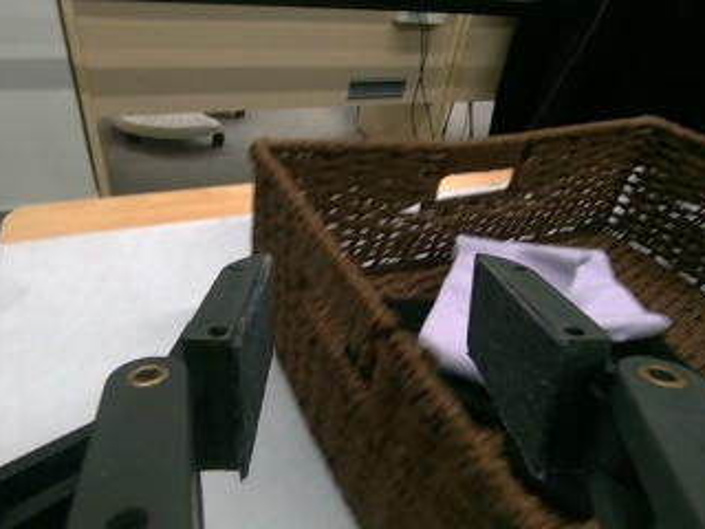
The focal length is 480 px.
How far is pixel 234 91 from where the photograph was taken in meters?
1.423

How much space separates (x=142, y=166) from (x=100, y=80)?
0.484 metres

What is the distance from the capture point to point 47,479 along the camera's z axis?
0.192 ft

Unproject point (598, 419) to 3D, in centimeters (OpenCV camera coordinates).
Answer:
(3.6, 2.3, 7.3)

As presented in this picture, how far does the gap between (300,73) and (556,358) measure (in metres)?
1.533

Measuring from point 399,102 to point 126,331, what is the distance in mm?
1512

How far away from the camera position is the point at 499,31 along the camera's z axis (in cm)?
165.0

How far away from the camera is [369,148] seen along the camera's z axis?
0.336m

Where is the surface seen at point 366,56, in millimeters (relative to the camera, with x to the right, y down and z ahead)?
(43, -660, 1517)

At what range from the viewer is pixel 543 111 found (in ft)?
5.014

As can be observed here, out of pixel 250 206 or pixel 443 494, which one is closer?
pixel 443 494

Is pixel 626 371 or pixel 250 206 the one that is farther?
pixel 250 206

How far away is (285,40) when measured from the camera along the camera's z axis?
4.555 ft

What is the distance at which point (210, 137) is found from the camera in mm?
1972

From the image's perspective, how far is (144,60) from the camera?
1.272 meters

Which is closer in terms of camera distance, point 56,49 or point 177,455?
point 177,455

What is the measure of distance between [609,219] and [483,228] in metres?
0.164

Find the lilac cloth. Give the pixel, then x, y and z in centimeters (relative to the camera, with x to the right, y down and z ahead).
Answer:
[595, 289], at (18.0, 1.9, 36.7)
